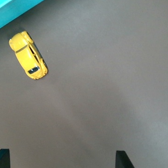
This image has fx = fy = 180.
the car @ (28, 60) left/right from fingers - Left: 8.5 centimeters
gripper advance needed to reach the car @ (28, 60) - 22.0 centimeters
